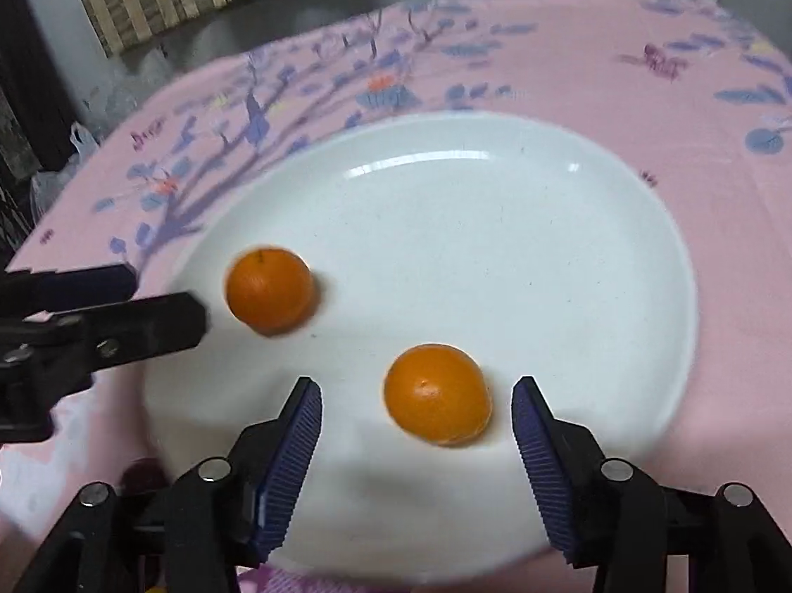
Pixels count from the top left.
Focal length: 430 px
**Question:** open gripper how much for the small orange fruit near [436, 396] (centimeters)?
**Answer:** 3.8 cm

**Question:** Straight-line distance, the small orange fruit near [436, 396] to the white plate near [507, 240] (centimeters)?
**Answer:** 10.7 cm

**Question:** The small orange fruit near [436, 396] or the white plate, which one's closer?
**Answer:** The small orange fruit

